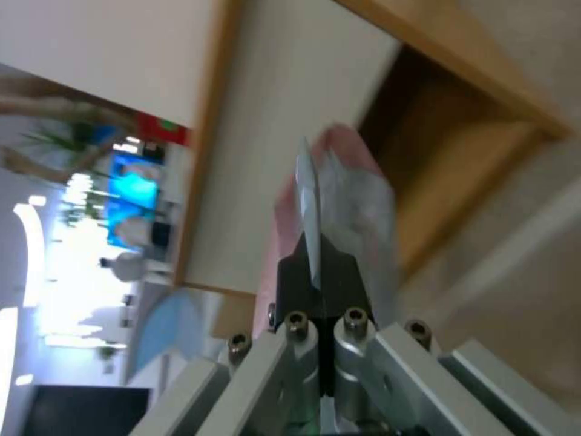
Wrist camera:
Work out how far the spot at (339,104) is from the camera's viewpoint. Use a full sentence.

The spot at (339,104) appears at a camera distance of 333 millimetres.

Tell me how far into the scene the spot at (283,85) sits, measured from the camera. Use a full sentence.

The distance between the lens and the spot at (283,85) is 306 millimetres.

Are the camera and the spot at (508,138) more than 250 millimetres apart? (yes/no)

yes

What is the direct line distance between the spot at (508,138) and the spot at (283,85)? Use a full sentence.

Measured point to point, the spot at (508,138) and the spot at (283,85) are 320 millimetres apart.

Could you check which is nearer to the camera, the spot at (426,93) or the spot at (241,124)? Use a full sentence.

Looking at the spot at (426,93) and the spot at (241,124), the camera sits closer to the spot at (241,124).

distance camera the spot at (492,122)
Use a full sentence.

The spot at (492,122) appears at a camera distance of 423 millimetres.

Checking: how far is the spot at (491,247) from my camera right now? Use a full sentence.

The photo places the spot at (491,247) at a depth of 466 millimetres.

